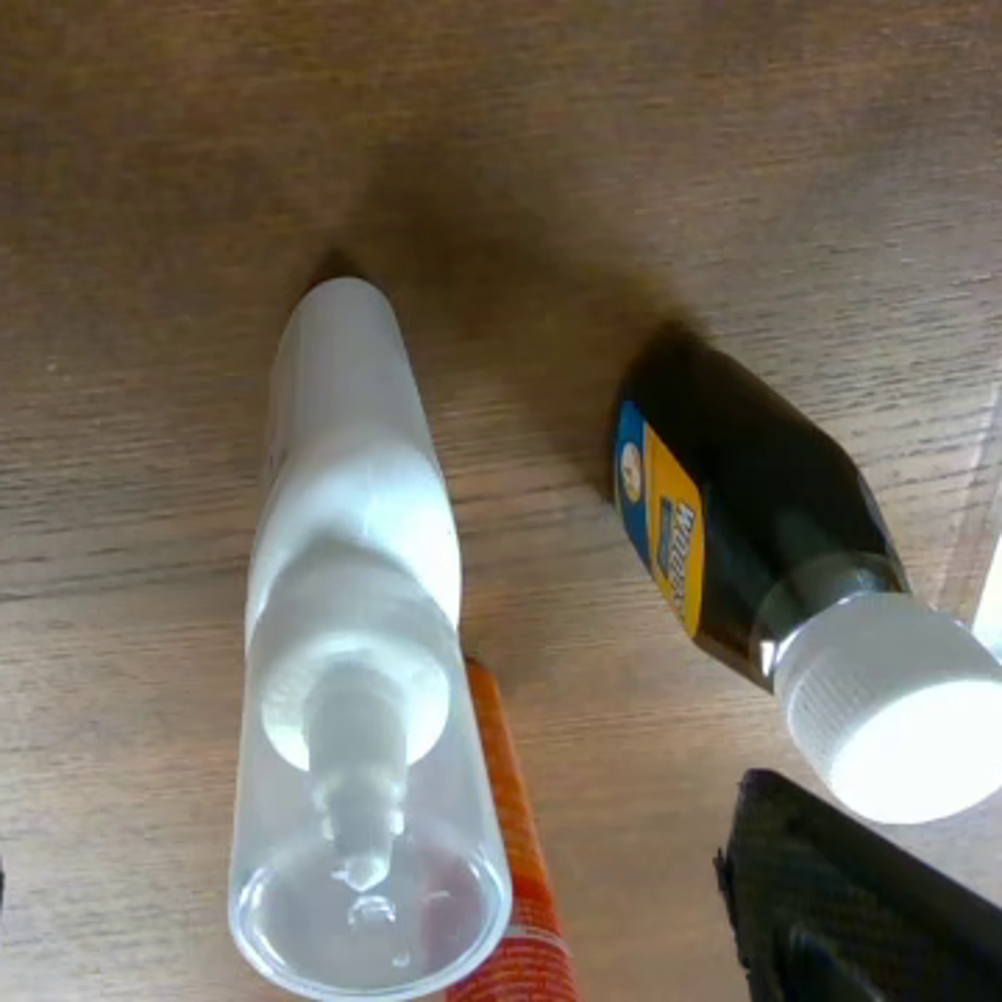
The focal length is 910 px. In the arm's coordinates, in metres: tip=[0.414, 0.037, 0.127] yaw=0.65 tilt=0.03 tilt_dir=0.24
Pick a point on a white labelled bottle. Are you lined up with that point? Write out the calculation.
White labelled bottle: pixel (371, 872)
Going straight down, the gripper lands at: (360, 822)
Gap right in the picture: about 0.002 m
Gap up in the picture: about -0.003 m
Picture right, in the arm's axes = (cos(yaw), sin(yaw)) = (cos(0.65), sin(0.65)) = (0.796, 0.605)
Picture up, in the arm's axes = (-sin(yaw), cos(yaw)) = (-0.605, 0.796)
Move = gap right * picture right + gap up * picture up = 0.002 * (0.796, 0.605) + (-0.003) * (-0.605, 0.796) = (0.003, -0.001) m
Target = tip + move = (0.414, 0.037) + (0.003, -0.001) = (0.417, 0.036) m
Length of the move = sqrt(0.003^2 + (-0.001)^2) = 0.003 m
Lined up (within 0.02 m)? 0.003 < 0.02, so yes
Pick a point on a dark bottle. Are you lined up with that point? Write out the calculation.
Dark bottle: pixel (752, 524)
Going straight down, the gripper lands at: (360, 822)
Gap right in the picture: about 0.070 m
Gap up in the picture: about -0.002 m
Picture right, in the arm's axes = (cos(yaw), sin(yaw)) = (cos(0.65), sin(0.65)) = (0.796, 0.605)
Picture up, in the arm's axes = (-sin(yaw), cos(yaw)) = (-0.605, 0.796)
Move = gap right * picture right + gap up * picture up = 0.070 * (0.796, 0.605) + (-0.002) * (-0.605, 0.796) = (0.057, 0.041) m
Target = tip + move = (0.414, 0.037) + (0.057, 0.041) = (0.471, 0.078) m
Length of the move = sqrt(0.057^2 + 0.041^2) = 0.070 m
Lined up (within 0.02 m)? 0.070 >= 0.02, so no
